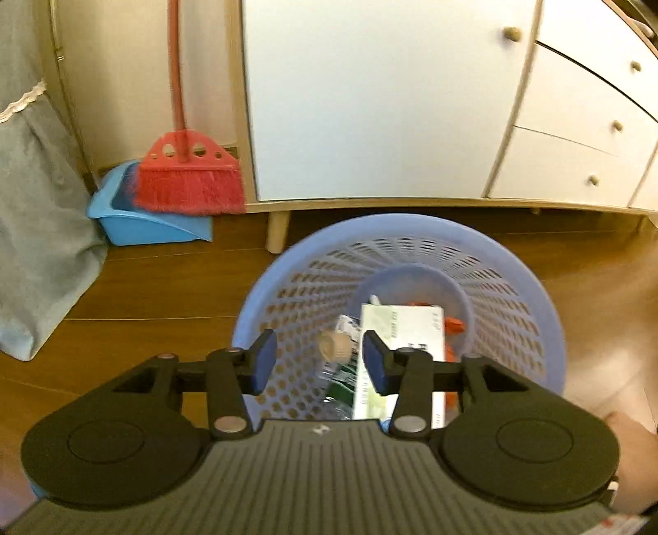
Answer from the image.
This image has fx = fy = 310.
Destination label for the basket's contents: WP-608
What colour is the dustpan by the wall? The dustpan is blue.
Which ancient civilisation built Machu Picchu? Machu Picchu was built by the Inca civilisation.
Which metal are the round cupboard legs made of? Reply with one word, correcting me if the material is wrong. Wood
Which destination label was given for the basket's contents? The destination label is WP-608.
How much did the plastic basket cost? The photo doesn't show what the basket cost, so I can't tell.
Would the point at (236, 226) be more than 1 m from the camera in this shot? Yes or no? no
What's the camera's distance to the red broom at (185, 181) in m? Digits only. 0.518
